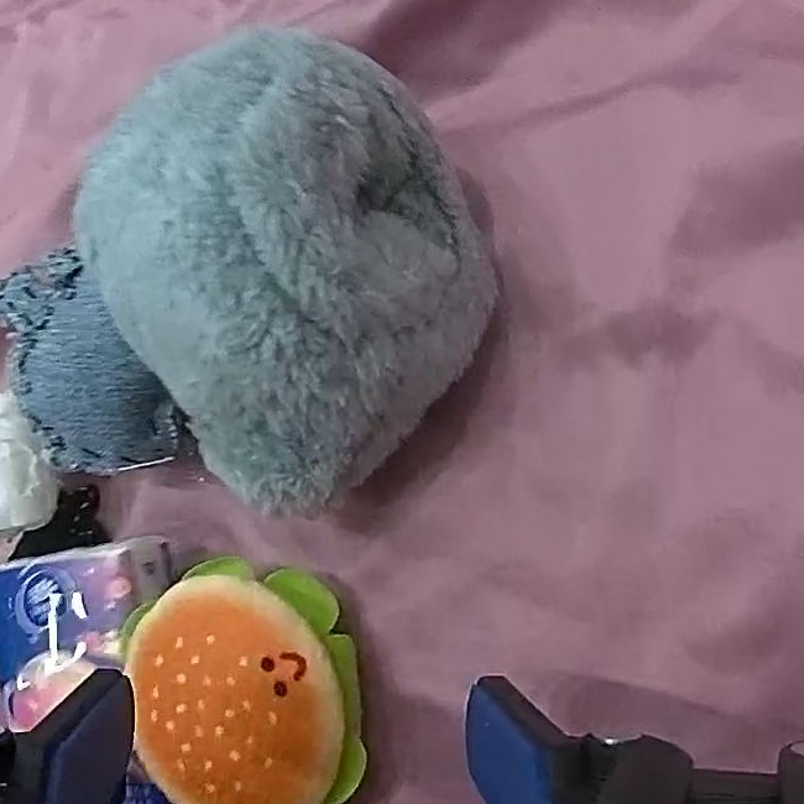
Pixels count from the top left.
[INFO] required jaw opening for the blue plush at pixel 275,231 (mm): 76
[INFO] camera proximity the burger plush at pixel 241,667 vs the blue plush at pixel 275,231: blue plush
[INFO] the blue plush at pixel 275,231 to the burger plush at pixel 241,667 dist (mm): 87
